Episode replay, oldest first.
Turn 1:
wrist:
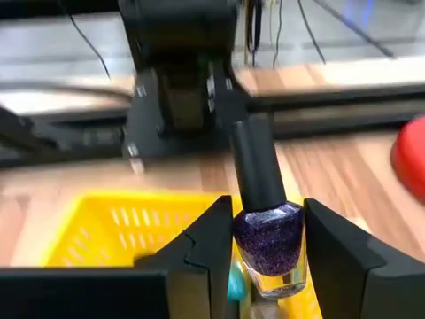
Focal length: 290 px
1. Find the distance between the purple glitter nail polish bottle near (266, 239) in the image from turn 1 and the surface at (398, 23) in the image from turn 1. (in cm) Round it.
381
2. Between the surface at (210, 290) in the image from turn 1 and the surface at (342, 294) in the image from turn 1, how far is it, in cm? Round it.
3
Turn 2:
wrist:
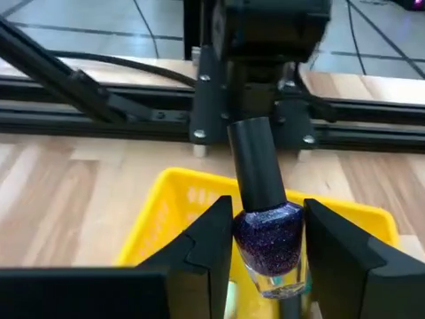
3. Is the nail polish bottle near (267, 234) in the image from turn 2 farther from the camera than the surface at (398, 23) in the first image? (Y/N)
N
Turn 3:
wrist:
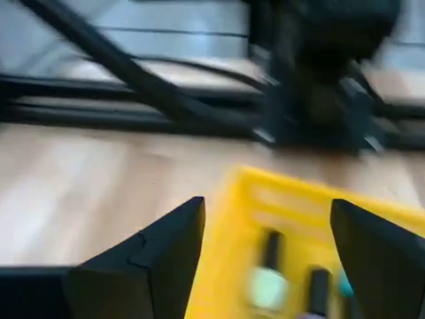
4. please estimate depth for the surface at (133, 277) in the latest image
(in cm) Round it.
5
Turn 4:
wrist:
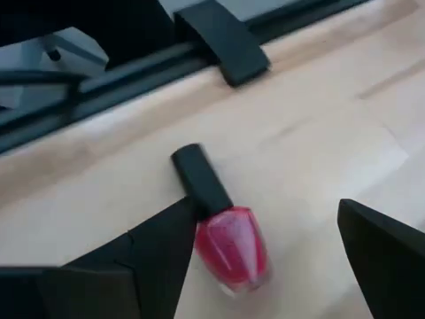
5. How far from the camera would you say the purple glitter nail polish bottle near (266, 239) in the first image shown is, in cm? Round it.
9
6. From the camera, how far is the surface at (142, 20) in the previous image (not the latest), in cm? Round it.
281
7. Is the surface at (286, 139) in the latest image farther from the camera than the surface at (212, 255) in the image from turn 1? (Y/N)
Y
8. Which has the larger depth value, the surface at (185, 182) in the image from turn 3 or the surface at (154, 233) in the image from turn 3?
surface at (185, 182) in the image from turn 3
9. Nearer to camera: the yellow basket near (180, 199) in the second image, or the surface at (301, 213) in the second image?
surface at (301, 213) in the second image
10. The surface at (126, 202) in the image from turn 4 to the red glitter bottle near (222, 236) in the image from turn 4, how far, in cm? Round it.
5
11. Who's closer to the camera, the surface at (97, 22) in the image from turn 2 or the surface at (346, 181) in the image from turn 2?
surface at (346, 181) in the image from turn 2
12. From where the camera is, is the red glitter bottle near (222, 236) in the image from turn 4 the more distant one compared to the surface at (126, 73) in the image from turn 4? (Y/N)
N
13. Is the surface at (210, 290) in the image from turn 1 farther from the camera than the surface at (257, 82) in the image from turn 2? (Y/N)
N
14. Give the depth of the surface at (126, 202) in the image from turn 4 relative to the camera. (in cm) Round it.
13
